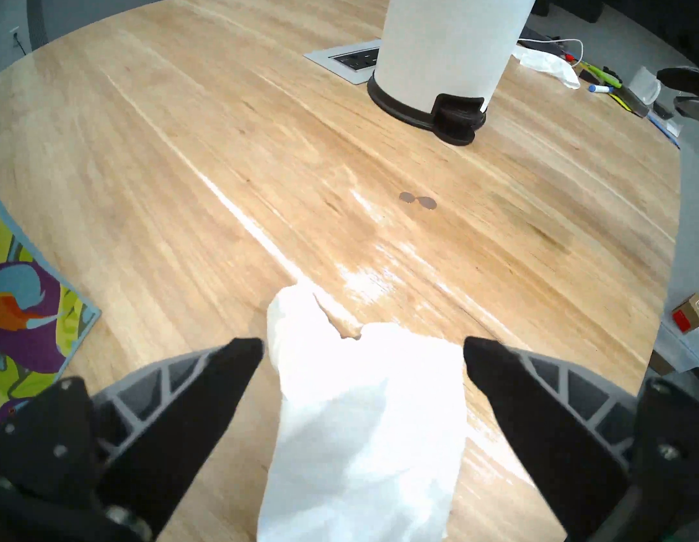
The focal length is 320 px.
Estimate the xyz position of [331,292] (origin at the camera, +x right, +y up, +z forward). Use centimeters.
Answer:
(-1.4, -1.7, 24.4)

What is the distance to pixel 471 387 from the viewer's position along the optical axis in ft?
0.712

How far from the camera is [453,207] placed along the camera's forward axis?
1.046 feet

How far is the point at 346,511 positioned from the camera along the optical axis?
0.164 metres

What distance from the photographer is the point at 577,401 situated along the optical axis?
6.7cm

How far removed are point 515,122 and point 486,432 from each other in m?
0.460

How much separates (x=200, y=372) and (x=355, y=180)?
0.887 ft

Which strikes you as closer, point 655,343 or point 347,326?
point 347,326

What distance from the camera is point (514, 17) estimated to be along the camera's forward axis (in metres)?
0.284

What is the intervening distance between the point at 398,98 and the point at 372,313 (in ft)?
0.986

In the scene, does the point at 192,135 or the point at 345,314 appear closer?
the point at 345,314

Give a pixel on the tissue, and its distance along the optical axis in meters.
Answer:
[367,433], 0.190 meters

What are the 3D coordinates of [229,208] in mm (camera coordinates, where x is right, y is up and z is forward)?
(-106, 55, 275)

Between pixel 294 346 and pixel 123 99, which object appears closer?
pixel 294 346

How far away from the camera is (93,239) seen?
23.8cm

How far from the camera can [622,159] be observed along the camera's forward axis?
0.466 m

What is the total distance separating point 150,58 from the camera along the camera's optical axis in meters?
0.414

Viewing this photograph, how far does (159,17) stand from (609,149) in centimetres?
90.4
